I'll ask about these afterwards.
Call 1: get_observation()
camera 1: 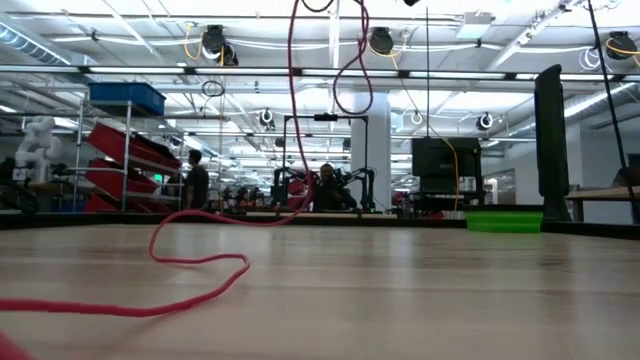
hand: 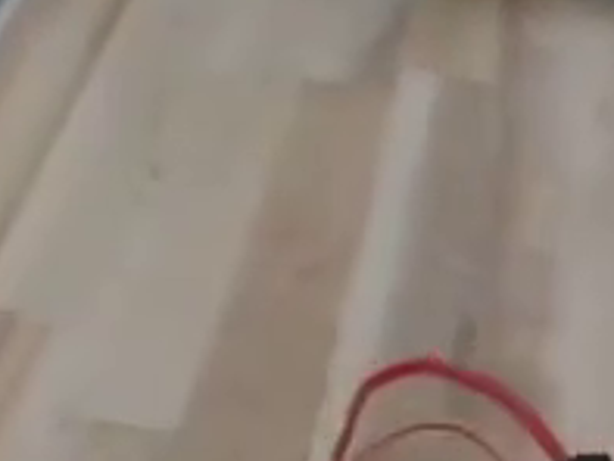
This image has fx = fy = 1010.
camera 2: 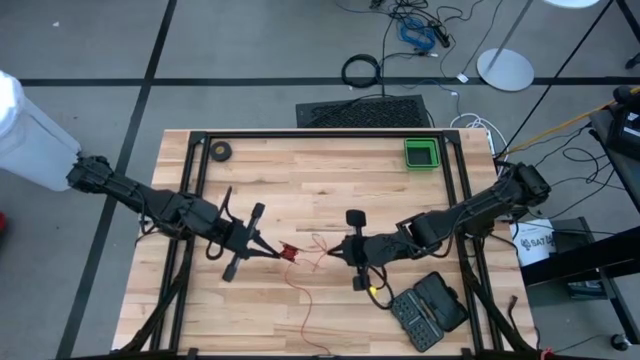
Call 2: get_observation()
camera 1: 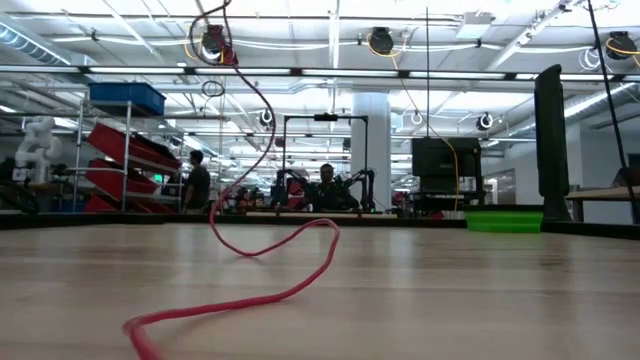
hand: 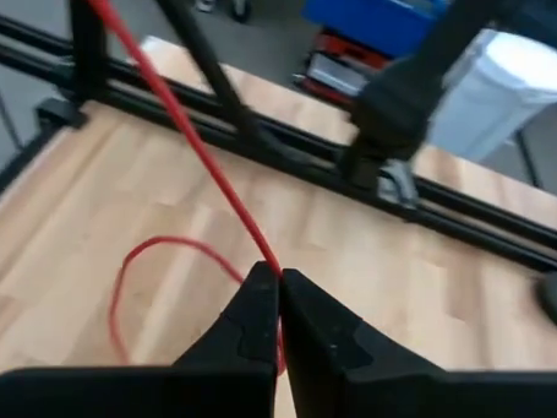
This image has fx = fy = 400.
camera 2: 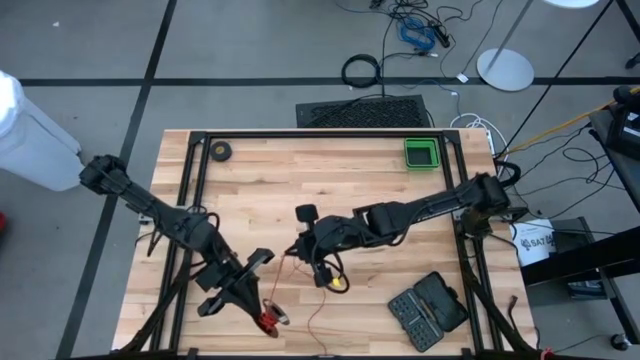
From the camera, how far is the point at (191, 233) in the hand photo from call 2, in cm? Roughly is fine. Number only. 42
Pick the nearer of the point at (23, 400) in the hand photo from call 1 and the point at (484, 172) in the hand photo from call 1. point at (23, 400) in the hand photo from call 1
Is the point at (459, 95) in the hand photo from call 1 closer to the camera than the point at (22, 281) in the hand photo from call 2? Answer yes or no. no
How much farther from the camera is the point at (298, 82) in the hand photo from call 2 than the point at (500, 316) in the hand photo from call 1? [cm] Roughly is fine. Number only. 159
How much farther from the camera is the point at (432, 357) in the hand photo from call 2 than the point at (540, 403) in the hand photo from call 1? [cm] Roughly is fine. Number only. 6
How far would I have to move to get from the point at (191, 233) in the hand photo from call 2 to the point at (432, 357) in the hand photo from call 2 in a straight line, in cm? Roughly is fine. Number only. 28
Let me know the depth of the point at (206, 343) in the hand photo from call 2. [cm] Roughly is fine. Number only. 6
